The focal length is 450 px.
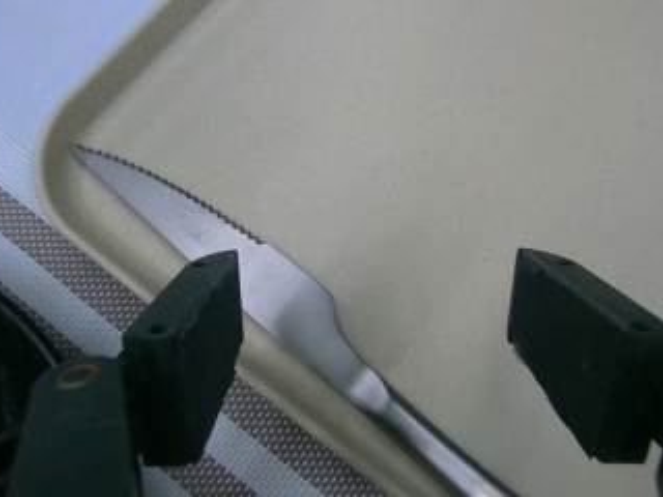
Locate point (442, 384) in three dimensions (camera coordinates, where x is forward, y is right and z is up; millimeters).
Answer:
(139, 35, -42)

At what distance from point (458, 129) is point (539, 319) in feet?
0.295

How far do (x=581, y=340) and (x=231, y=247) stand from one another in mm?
105

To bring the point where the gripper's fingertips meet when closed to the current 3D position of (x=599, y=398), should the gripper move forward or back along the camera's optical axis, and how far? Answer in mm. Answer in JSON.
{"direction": "back", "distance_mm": 43}

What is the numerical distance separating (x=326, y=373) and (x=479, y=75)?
0.391ft

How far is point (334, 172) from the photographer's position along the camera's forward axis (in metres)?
0.155

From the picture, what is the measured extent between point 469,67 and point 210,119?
0.096m

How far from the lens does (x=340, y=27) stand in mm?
168

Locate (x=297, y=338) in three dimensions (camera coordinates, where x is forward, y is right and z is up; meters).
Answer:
(0.141, -0.011, -0.028)

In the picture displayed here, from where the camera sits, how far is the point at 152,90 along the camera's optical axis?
0.161 meters

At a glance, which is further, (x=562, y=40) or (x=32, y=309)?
(x=562, y=40)

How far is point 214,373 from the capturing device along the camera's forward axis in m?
0.081

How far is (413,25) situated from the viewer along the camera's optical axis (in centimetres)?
16.8

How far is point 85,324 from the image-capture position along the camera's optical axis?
0.468 ft

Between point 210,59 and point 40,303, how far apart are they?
101mm

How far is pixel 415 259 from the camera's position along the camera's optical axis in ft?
0.485

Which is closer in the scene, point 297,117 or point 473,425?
point 473,425

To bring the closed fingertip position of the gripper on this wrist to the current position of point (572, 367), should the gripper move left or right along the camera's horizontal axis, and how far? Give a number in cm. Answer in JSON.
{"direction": "right", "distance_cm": 3.0}

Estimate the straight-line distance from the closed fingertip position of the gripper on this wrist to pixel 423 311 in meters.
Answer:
0.038

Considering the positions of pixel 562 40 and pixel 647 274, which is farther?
pixel 562 40

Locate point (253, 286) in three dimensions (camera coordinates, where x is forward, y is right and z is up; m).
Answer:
(0.144, -0.025, -0.012)

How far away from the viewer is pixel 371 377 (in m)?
0.138

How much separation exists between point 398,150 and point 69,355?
0.126 m

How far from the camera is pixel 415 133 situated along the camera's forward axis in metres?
0.158

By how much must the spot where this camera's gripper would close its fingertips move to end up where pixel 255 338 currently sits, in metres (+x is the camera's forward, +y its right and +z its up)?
(0.028, -0.036, -0.021)
